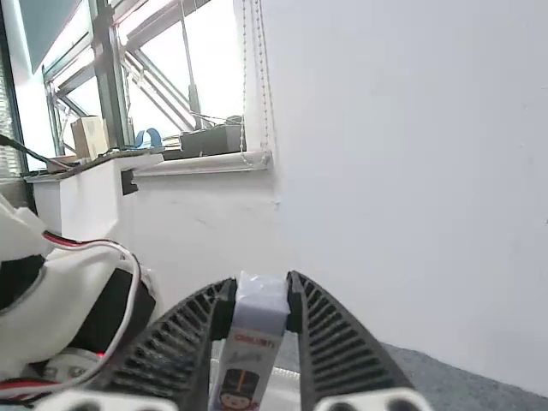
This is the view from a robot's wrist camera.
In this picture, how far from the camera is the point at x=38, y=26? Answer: 179.2cm.
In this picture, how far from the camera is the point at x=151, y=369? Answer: 8.2cm.
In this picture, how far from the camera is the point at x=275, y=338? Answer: 11.7cm.
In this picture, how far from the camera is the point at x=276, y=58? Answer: 56.1cm.
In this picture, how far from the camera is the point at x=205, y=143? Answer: 78.6cm.
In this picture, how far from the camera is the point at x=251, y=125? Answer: 62.3cm.
